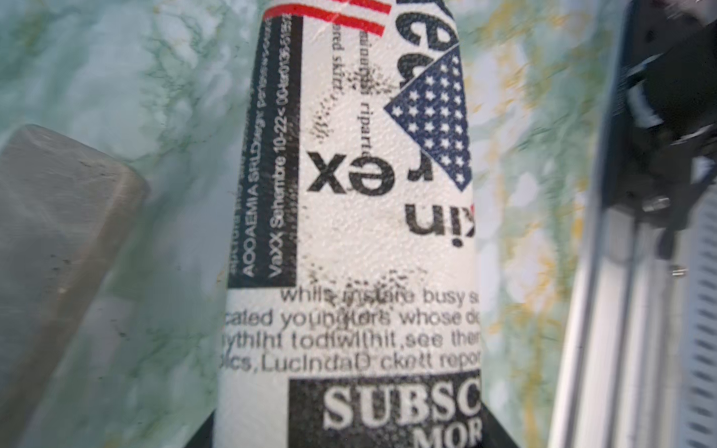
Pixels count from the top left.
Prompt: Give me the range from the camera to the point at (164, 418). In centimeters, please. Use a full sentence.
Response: The distance from the camera to the point at (164, 418) is 19.2 cm.

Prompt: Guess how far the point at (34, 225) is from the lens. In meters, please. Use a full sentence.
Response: The depth of the point at (34, 225) is 0.169 m.

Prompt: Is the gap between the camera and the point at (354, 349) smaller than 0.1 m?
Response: Yes

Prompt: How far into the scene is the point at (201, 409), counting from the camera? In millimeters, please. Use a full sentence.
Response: The depth of the point at (201, 409) is 197 mm.

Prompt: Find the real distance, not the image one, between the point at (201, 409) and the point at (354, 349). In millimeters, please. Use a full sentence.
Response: The vector from the point at (201, 409) to the point at (354, 349) has a length of 169 mm.

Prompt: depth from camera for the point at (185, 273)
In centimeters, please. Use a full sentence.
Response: Relative to the camera, the point at (185, 273) sits at a depth of 20.9 cm.

